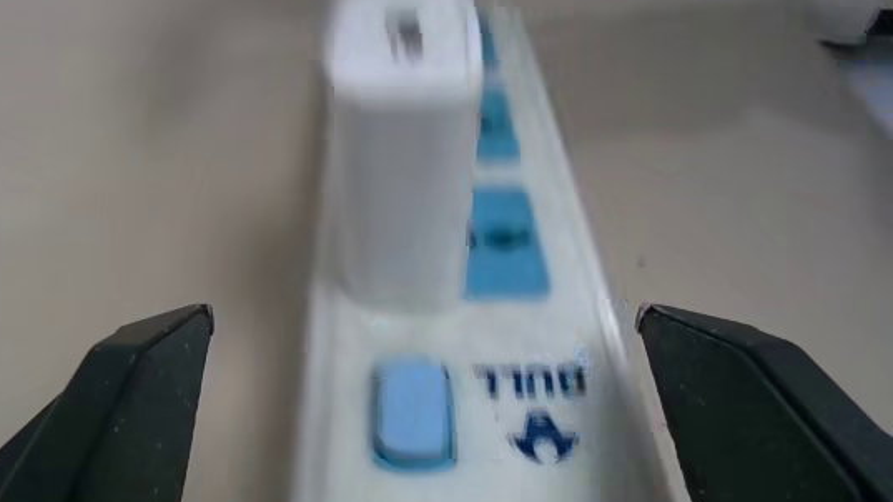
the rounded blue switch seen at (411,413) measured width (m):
0.014
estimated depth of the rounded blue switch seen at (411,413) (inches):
4.3
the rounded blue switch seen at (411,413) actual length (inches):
0.8
